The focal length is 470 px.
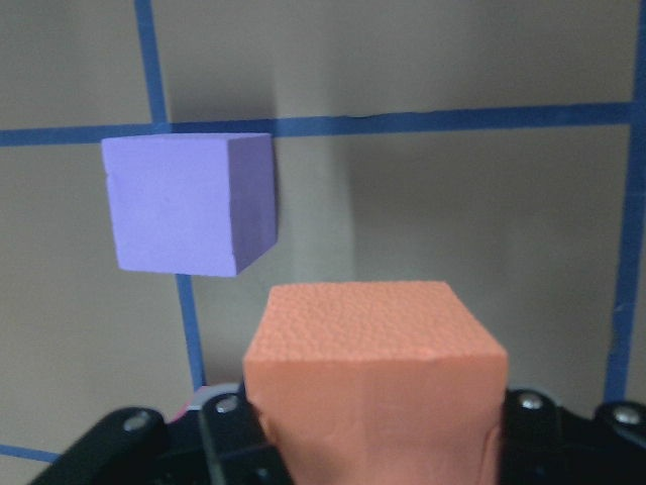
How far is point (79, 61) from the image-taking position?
10.55 inches

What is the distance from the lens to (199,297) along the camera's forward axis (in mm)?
291

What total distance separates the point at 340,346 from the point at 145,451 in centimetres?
4.6

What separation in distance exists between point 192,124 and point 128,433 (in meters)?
0.199

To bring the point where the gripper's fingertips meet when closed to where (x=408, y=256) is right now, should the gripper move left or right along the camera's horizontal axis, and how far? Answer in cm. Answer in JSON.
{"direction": "right", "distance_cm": 3.0}

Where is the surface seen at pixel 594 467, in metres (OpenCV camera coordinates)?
(0.051, 0.044, 0.091)

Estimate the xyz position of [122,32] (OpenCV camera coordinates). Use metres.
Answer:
(-0.114, -0.114, 0.258)

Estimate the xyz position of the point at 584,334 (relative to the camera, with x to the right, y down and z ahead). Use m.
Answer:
(0.133, 0.049, 0.246)

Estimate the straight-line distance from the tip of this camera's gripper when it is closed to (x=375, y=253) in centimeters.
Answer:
10.6

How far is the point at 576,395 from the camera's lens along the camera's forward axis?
0.256m

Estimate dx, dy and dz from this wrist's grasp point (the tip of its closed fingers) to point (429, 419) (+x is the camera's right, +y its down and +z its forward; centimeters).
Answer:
(1.1, 0.2, -5.1)

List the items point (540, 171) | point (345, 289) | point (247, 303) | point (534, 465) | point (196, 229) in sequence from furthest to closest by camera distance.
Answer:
1. point (247, 303)
2. point (540, 171)
3. point (196, 229)
4. point (345, 289)
5. point (534, 465)

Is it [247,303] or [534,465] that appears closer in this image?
[534,465]

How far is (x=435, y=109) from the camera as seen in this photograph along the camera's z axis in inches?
9.19

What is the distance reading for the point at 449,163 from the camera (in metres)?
0.239

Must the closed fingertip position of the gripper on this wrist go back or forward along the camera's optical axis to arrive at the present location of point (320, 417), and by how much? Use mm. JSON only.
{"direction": "back", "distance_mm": 51}

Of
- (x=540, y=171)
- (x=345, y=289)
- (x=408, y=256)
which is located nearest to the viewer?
(x=345, y=289)

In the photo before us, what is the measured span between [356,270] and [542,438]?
171 millimetres

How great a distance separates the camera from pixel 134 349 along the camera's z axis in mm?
313

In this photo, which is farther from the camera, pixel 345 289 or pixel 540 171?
pixel 540 171

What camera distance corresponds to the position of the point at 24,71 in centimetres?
27.7

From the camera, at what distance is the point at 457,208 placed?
0.244 meters

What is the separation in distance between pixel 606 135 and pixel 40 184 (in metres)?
0.320

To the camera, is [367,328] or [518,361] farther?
[518,361]

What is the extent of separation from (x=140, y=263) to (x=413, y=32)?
168 mm

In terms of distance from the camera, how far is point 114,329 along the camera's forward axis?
1.025 ft

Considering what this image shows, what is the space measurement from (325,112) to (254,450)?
0.626 feet
